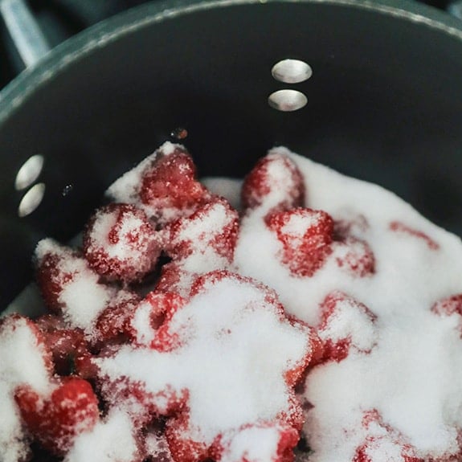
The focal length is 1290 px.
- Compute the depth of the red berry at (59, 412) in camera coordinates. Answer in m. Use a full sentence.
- The camera is separated from the red berry at (59, 412) by 0.339 meters.
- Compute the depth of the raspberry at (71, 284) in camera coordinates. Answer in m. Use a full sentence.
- The camera is separated from the raspberry at (71, 284) by 0.373 meters.
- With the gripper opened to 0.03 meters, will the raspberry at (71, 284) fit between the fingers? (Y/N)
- Y.
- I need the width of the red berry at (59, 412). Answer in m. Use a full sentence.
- A gripper closing on the red berry at (59, 412) needs an opening of about 0.020 meters.
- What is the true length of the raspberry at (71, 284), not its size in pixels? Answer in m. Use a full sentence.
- The estimated length of the raspberry at (71, 284) is 0.028 meters.
